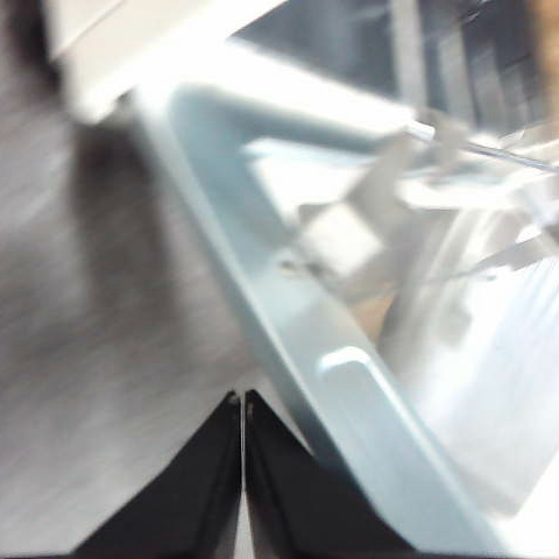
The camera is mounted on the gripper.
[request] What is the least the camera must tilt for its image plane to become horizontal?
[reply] 52 degrees
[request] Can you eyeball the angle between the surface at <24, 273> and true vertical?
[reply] 90 degrees
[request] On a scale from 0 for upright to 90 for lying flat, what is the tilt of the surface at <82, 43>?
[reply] 10 degrees
